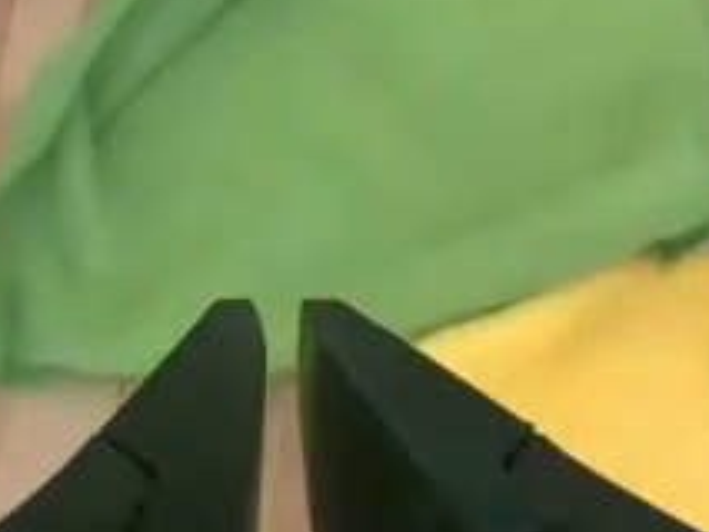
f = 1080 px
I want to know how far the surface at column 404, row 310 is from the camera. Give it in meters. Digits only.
0.350
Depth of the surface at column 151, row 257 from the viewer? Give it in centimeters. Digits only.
37.9
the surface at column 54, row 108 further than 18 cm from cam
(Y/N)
Y
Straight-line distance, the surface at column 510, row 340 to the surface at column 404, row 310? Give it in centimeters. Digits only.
3.4
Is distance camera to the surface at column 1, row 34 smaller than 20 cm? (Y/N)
N
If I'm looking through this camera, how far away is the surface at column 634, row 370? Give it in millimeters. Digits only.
326
